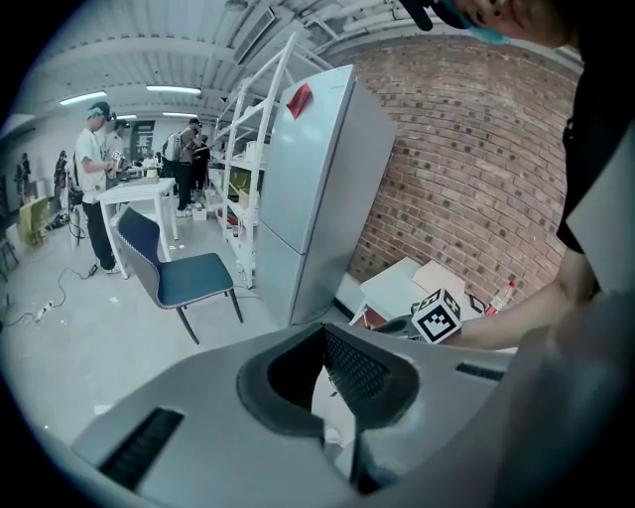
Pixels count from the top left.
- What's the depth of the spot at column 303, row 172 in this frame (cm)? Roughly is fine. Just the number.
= 61
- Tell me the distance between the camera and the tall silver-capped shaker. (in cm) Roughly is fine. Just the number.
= Not in frame.
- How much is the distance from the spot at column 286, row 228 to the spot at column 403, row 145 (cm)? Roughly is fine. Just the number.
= 93
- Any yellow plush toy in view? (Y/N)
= N.
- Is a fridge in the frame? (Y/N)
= Y.
